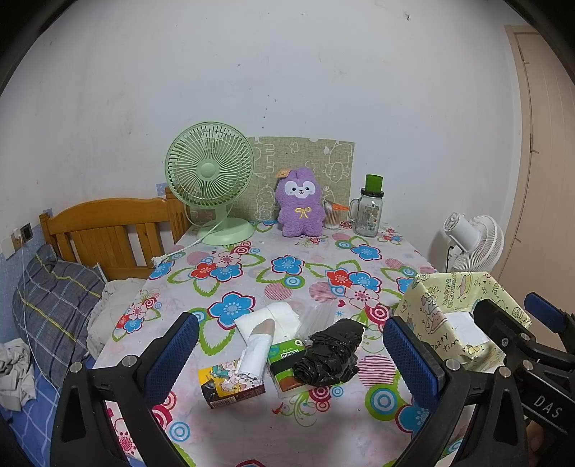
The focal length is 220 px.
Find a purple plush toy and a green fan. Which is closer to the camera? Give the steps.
Purple plush toy: pixel (298, 192), depth ≈ 63.4 cm
Green fan: pixel (208, 166), depth ≈ 44.6 cm
Depths: 44.6 < 63.4
Closer: green fan
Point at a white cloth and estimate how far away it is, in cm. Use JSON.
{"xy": [118, 294], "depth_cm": 49.3}
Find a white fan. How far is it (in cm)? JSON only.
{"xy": [478, 235], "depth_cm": 64.5}
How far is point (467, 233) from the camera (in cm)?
64.9
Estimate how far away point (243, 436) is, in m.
0.179
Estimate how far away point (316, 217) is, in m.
0.639
